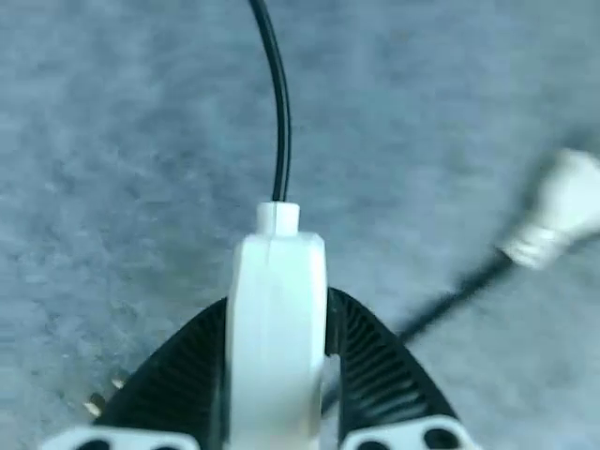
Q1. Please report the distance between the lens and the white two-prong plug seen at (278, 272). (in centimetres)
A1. Approximately 10.4 centimetres.

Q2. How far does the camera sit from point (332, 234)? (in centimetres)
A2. Somewhere near 14.2 centimetres.

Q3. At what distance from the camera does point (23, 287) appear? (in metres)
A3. Close to 0.135 metres.

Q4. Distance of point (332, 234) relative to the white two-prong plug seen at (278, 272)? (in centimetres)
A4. Approximately 4.2 centimetres.

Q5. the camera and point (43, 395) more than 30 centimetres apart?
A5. No.

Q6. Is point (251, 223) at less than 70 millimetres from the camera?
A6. No.

